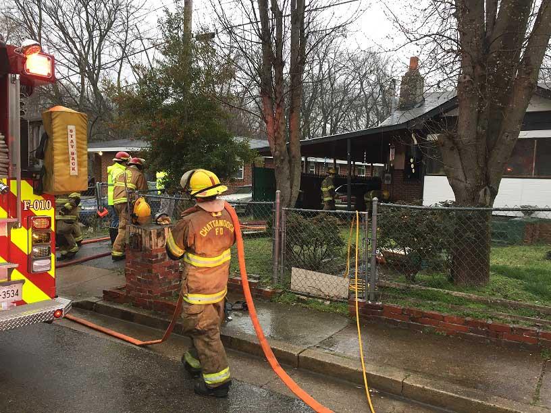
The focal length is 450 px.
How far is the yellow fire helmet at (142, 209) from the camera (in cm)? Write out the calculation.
Endpoints: (140, 196), (140, 225)
True span: about 36.4 cm
Span in the image = 225 - 196 = 29 px
Depth = focal length * true span / span in the image = 450 * 36.4 / 29 = 564.8 cm
